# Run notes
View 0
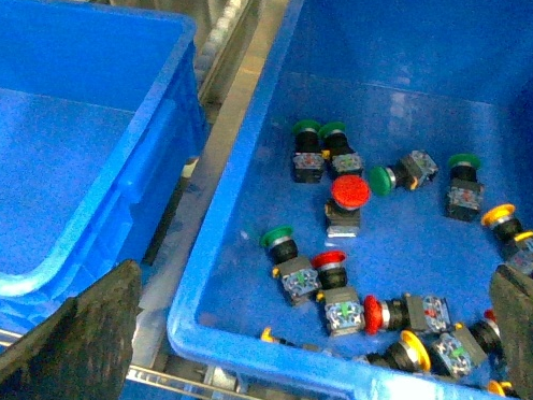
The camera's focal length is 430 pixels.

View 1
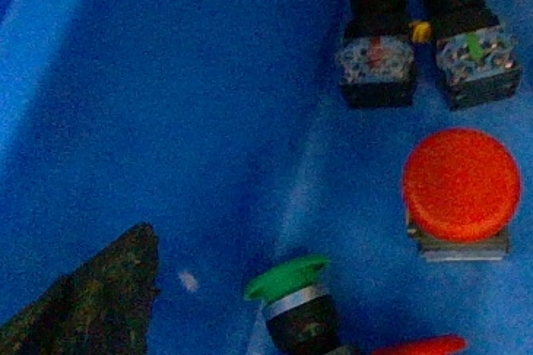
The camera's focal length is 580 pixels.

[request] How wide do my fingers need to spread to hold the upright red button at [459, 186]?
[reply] roughly 4.0cm
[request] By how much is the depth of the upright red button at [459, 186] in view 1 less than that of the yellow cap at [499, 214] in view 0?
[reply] 28.5cm
